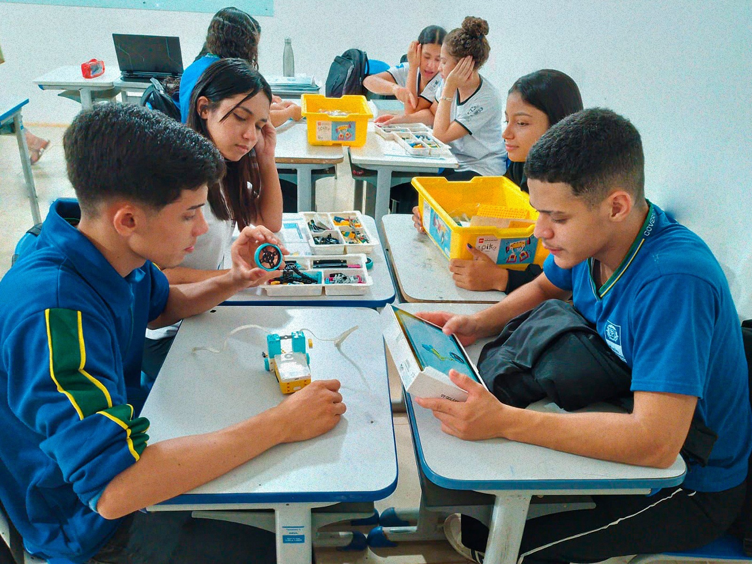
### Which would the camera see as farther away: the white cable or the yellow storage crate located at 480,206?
the yellow storage crate

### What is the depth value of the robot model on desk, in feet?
4.7 feet

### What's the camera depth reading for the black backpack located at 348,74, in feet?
11.3 feet

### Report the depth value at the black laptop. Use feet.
11.1 feet

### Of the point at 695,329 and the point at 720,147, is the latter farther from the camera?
yes

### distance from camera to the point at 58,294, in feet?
4.1 feet

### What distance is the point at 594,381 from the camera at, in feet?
4.5 feet

